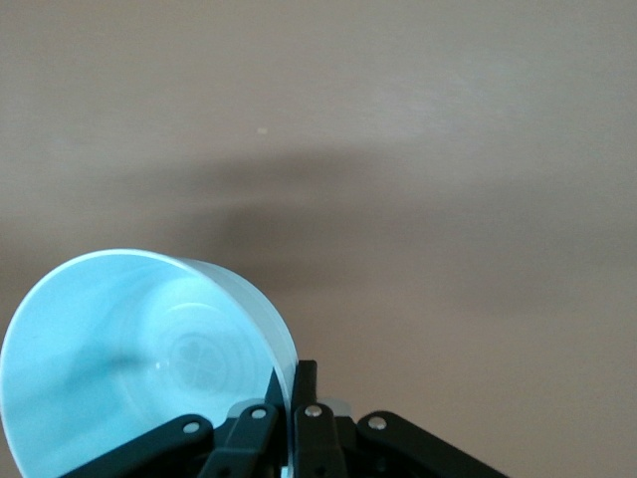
1. Compute the depth of the point at (68, 207) in camera coordinates. Measure in cm. A rough figure will do. Tell me briefly.
Somewhere near 38 centimeters.
2. camera to the point at (319, 240) distance pls
Measure in cm. A rough figure will do. Answer in a sentence.
It's 36 centimeters away.
3. What margin of depth does the point at (86, 27) have over the point at (123, 437), in cm? A rough figure will do. Tell me briefly.
17 centimeters, approximately.
4. Does the blue bowl at (128, 359) or the point at (182, 65) sit farther from the camera? Answer in a sentence.
The point at (182, 65) is the farther one.
5. distance from camera to the point at (153, 343), in cm? A rough figure will do. Answer in a sentence.
That's 18 centimeters.
6. Give the 3D distance separating the point at (182, 65) and the blue bowl at (128, 359). Measure in cm. A rough figure will do. Tell me briefly.
26 centimeters or so.
